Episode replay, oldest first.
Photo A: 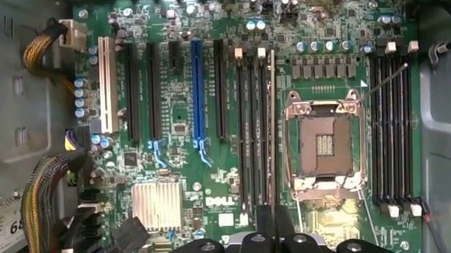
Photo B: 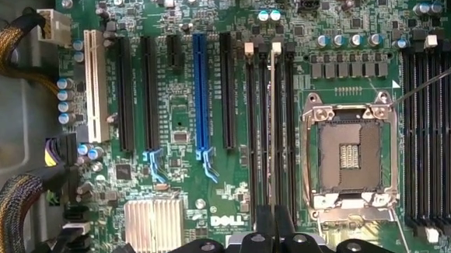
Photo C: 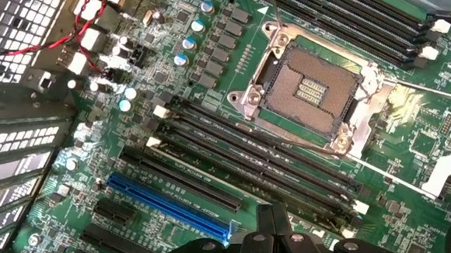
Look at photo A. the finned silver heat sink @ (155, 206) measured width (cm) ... 4.4
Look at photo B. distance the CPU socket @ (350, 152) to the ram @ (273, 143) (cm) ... 6.2
